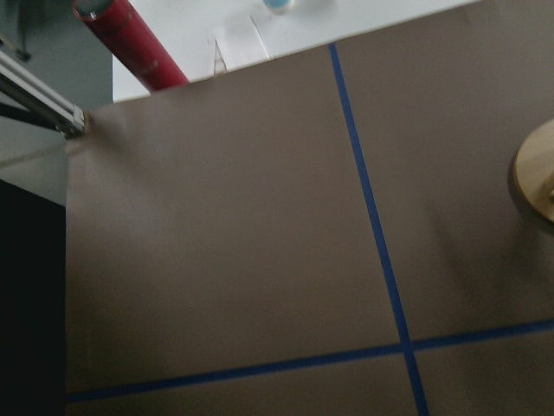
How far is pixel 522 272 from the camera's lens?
0.395 metres

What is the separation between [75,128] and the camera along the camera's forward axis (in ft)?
1.926

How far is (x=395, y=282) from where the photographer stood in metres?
0.419

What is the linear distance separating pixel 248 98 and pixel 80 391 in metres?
0.409

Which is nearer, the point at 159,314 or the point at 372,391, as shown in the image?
the point at 372,391

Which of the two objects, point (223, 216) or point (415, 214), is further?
point (223, 216)

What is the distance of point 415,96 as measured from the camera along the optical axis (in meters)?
0.475

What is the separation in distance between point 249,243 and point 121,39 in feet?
1.171

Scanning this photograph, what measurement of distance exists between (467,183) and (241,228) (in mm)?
254

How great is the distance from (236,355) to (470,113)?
0.373 metres

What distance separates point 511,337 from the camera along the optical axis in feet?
1.250

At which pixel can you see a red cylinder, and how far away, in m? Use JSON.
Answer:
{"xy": [131, 44], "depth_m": 0.587}

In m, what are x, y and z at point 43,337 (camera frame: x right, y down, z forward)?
(-0.298, 0.162, 0.511)

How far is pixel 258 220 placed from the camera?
474mm

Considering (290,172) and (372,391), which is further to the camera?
(290,172)

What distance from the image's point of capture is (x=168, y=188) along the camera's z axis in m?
0.515

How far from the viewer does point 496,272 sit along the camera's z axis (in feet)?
1.313

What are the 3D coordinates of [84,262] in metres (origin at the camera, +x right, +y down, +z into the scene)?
(-0.245, 0.066, 0.511)
